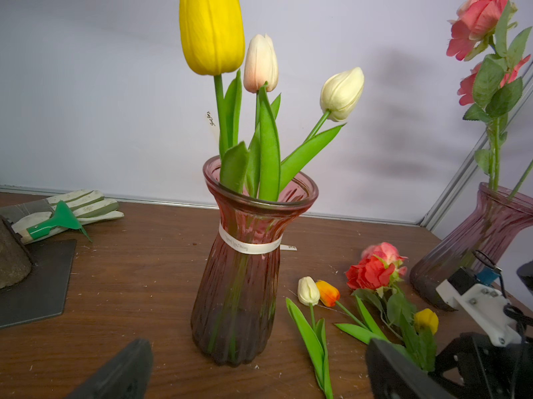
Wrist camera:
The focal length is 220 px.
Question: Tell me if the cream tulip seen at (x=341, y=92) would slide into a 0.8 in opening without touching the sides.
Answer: no

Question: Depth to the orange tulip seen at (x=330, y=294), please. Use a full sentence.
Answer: In this image, the depth of the orange tulip seen at (x=330, y=294) is roughly 15 in.

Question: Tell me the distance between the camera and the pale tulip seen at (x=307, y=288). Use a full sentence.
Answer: The pale tulip seen at (x=307, y=288) appears at a camera distance of 15 in.

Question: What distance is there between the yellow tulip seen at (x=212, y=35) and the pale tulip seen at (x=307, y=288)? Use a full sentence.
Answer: The distance from the yellow tulip seen at (x=212, y=35) to the pale tulip seen at (x=307, y=288) is 13 in.

